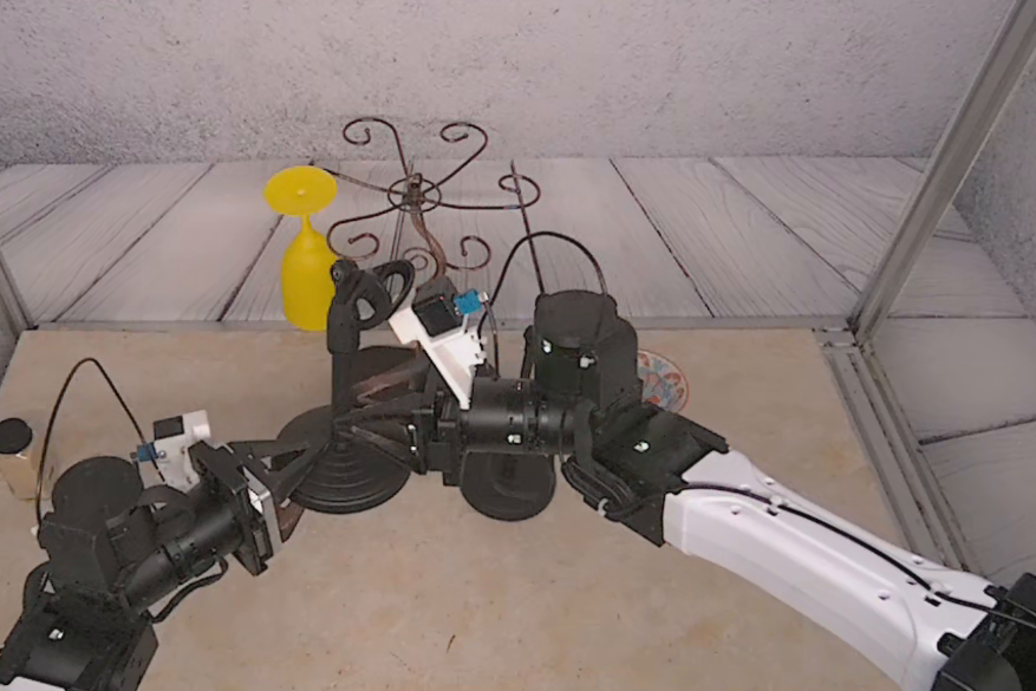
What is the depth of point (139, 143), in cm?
106.4
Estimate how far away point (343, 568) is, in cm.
99.7
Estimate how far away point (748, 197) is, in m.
1.127
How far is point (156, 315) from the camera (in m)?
1.275
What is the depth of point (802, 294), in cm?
124.4
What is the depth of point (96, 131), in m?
1.050
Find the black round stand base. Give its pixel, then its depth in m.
(515, 486), 1.064 m
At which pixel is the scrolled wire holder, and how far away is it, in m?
(425, 199), 0.921 m
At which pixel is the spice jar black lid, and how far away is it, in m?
(12, 435), 0.992 m
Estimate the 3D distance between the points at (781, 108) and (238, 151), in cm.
63.7
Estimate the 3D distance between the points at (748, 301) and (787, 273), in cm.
6.3
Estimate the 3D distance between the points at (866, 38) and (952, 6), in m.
0.083
